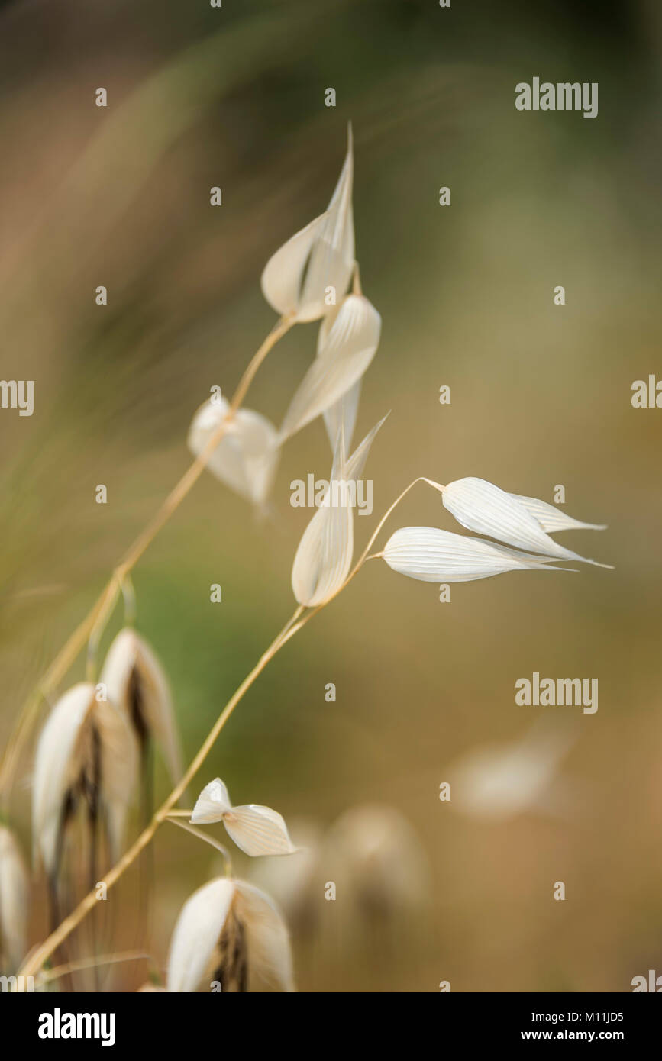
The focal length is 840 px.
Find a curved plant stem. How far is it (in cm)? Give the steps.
Location: (201, 756)
Endpoints: (30, 972), (421, 475)
Span in the image = √((421 - 30)² + (972 - 475)²) = 632 px
Actual span ≈ 7.5 cm
Depth = focal length · actual span / span in the image = 840 · 7.5 / 632 = 10.0 cm
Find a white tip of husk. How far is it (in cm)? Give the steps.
Location: (453, 557)
Endpoints: (385, 551), (557, 568)
Span in the image = √((557 - 385)² + (568 - 551)²) = 173 px
Actual span ≈ 2.0 cm
Depth = focal length · actual span / span in the image = 840 · 2.0 / 173 = 9.7 cm
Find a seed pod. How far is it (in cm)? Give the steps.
Location: (81, 772)
Endpoints: (55, 882), (93, 687)
Span in the image = √((93 - 55)² + (882 - 687)²) = 199 px
Actual span ≈ 2.5 cm
Depth = focal length · actual span / span in the image = 840 · 2.5 / 199 = 10.6 cm
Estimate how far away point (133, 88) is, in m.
0.142
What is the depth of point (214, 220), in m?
0.143
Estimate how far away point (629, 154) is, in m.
0.142
